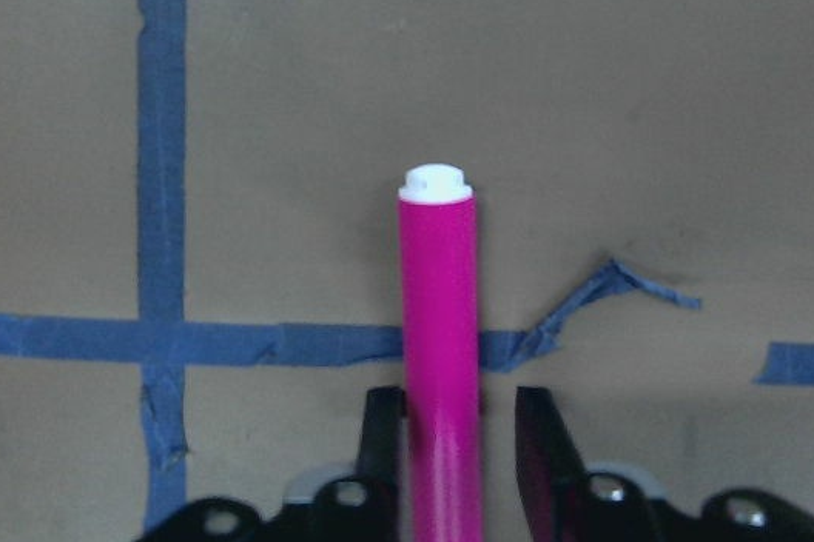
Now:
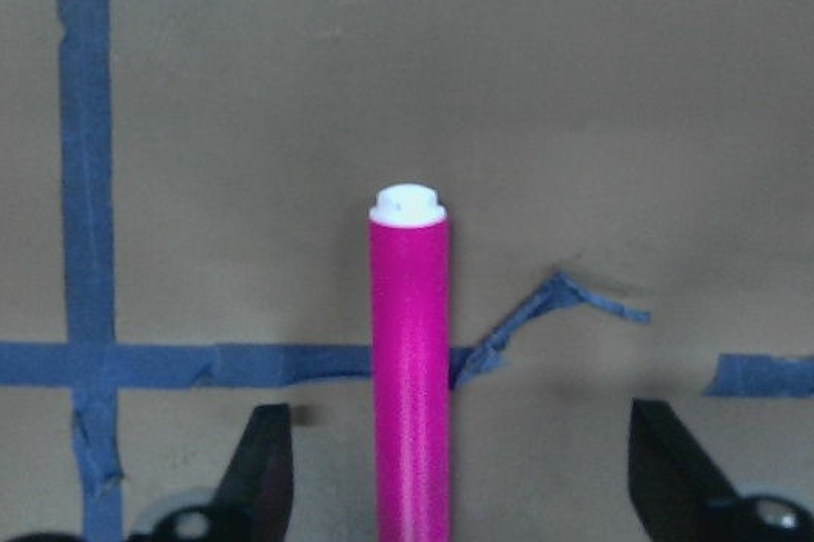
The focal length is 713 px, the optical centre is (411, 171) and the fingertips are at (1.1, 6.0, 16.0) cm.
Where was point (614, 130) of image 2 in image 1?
[666, 120]
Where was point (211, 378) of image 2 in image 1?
[274, 356]
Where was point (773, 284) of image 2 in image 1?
out of view
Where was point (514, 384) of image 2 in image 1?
[566, 368]
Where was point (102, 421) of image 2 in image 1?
[169, 396]
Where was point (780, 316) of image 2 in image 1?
out of view
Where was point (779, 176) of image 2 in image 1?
out of view
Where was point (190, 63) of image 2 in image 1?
[261, 54]
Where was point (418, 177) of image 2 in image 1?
[472, 163]
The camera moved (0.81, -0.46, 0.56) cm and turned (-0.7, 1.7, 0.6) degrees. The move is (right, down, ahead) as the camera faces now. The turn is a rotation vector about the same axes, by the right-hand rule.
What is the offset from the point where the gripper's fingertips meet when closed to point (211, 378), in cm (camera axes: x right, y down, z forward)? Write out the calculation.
Match in image 1: (274, 356)
Lens distortion: small
With the camera's turn undone = (274, 356) rotated by (0.7, -1.7, -0.6) degrees = (254, 349)
Shift in x = 254 - 211 = 43 px
Pixels from centre = 254 - 411 = -157 px
Depth = (focal length * move right - pixels from centre * move ahead) / shift = (713 * 0.81 - (-157) * 0.56) / 43 = (577.53 - (-87.92)) / 43 = 665.45 / 43 = 15.5 cm
Right of the camera = (x - centre x) * depth / focal length = (211 - 411) * 15.5 / 713 = -4.3 cm
Down from the camera = (y - centre y) * depth / focal length = (378 - 171) * 15.5 / 713 = 4.5 cm
From the fingertips = (right, down, depth) - fingertips = (-4.3, 4.5, 15.5) - (1.1, 6.0, 16.0) = (-5.4, -1.5, -0.5) cm
If I closed now, would that point be between the fingertips? no
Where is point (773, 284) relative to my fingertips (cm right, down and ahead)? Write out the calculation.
Match in image 1: out of view, so can't triangulate
Depth ~ 15.6 cm
Right of the camera = (x - centre x) * depth / focal length = (773 - 411) * 15.6 / 713 = 7.9 cm
Down from the camera = (y - centre y) * depth / focal length = (284 - 171) * 15.6 / 713 = 2.5 cm
From the fingertips = (right, down, depth) - fingertips = (7.9, 2.5, 15.6) - (1.1, 6.0, 16.0) = (6.8, -3.5, -0.4) cm
If I closed now, would that point be between the fingertips? no
